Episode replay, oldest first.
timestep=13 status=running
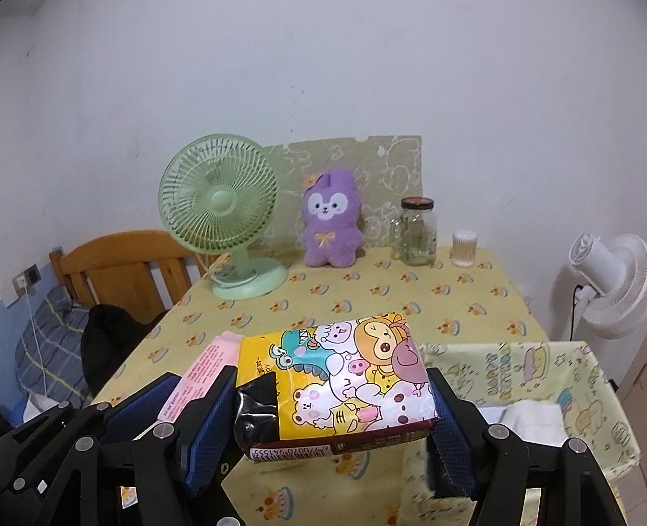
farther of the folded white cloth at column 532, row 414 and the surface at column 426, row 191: The surface at column 426, row 191.
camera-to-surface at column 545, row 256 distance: 26.0 inches.
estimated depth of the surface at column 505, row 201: 24.9 inches.
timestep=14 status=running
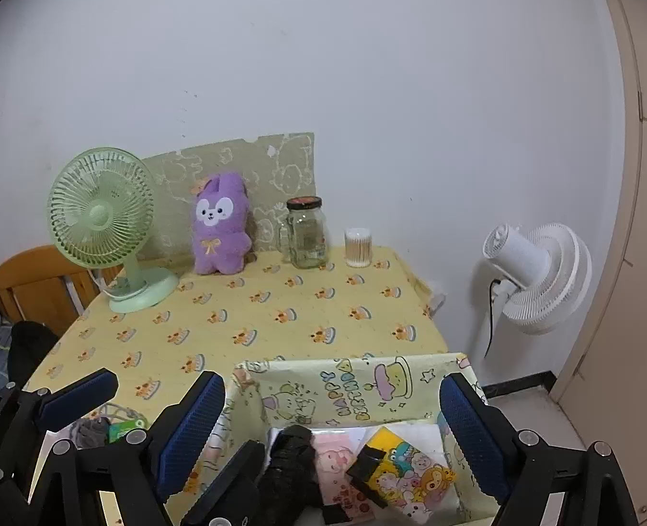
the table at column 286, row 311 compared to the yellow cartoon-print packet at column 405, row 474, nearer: The yellow cartoon-print packet.
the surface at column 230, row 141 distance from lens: 24.1 inches.
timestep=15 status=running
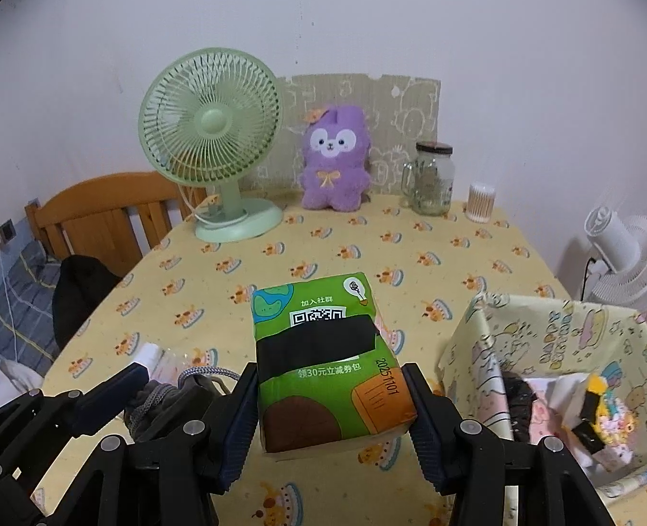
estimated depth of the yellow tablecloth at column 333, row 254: 17.0 inches.
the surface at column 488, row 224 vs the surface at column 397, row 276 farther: The surface at column 488, row 224.
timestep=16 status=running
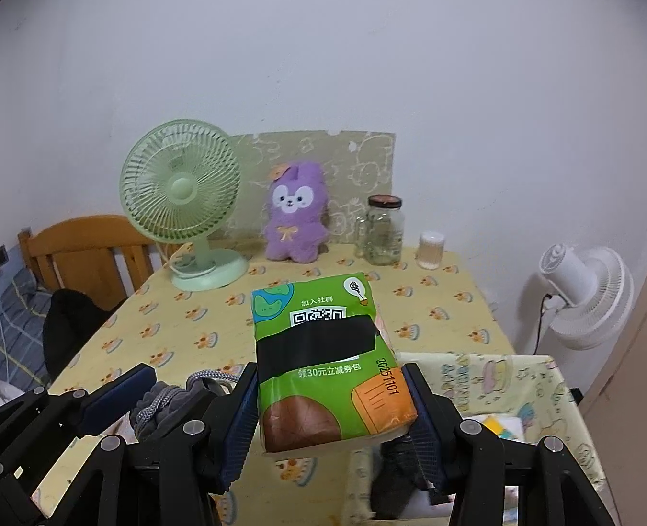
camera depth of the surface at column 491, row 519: 1.4 inches.
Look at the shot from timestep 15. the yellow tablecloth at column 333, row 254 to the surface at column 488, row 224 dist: 13.2 inches.
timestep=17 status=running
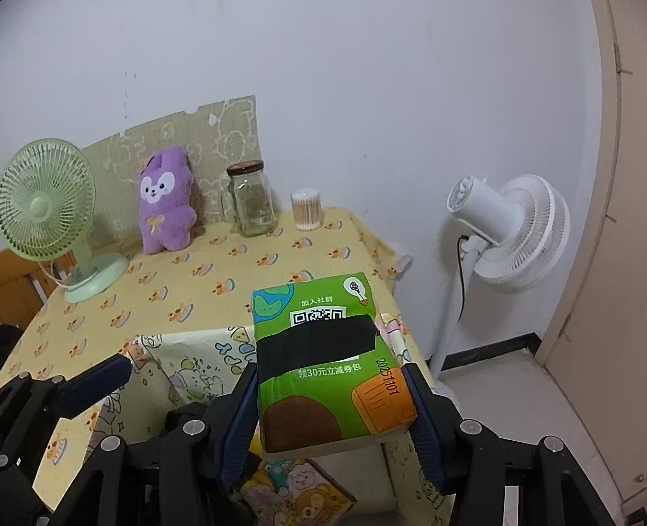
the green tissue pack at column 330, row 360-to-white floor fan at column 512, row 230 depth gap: 16.9 inches.
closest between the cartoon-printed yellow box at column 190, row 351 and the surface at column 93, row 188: The cartoon-printed yellow box at column 190, row 351.
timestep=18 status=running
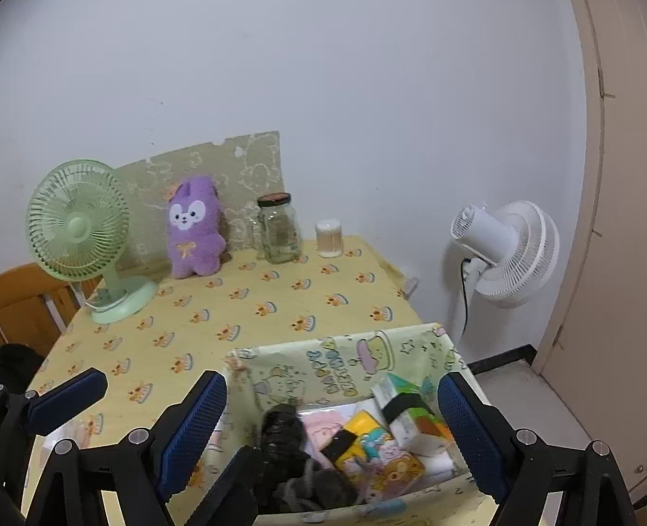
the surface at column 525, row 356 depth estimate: 45.0 inches.
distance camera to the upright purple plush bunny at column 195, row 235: 23.0 inches.
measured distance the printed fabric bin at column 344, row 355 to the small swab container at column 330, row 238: 15.6 inches.
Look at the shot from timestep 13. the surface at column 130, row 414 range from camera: 3.8 inches.
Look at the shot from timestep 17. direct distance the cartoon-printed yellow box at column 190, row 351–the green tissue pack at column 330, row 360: 5.3 inches.
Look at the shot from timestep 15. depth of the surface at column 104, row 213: 29.2 inches.
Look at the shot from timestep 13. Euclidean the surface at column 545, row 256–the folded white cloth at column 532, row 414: 25.1 inches.
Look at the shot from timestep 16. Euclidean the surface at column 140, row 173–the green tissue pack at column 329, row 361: 17.9 inches.
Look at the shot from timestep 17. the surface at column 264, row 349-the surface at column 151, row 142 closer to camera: The surface at column 264, row 349.
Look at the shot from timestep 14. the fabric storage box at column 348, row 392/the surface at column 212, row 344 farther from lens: The surface at column 212, row 344.
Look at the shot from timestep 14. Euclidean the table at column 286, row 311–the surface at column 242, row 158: 14.8 inches.
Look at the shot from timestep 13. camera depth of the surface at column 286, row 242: 30.9 inches.
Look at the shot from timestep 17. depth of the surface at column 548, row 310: 37.9 inches.
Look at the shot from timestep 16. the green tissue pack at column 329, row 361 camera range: 3.9 inches.
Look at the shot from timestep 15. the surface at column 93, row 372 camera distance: 9.8 inches.
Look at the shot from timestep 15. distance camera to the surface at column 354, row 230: 19.7 inches.
